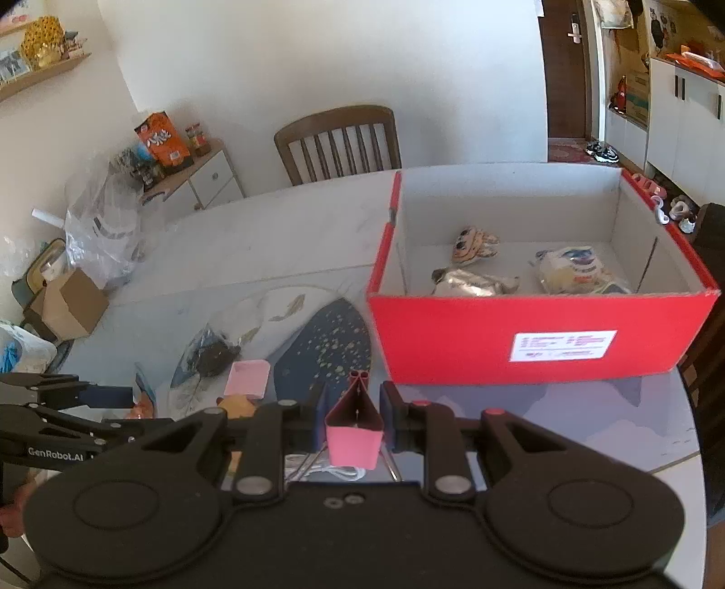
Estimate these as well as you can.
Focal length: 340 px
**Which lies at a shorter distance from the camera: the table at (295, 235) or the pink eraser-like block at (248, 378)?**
the pink eraser-like block

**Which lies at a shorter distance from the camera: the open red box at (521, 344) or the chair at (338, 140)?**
the open red box

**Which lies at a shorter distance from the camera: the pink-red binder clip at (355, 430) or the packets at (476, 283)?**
the pink-red binder clip

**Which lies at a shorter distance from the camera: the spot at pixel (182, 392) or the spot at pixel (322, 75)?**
the spot at pixel (182, 392)

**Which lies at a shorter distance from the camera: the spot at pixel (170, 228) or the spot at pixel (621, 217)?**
the spot at pixel (621, 217)

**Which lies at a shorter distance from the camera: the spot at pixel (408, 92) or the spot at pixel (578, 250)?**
the spot at pixel (578, 250)

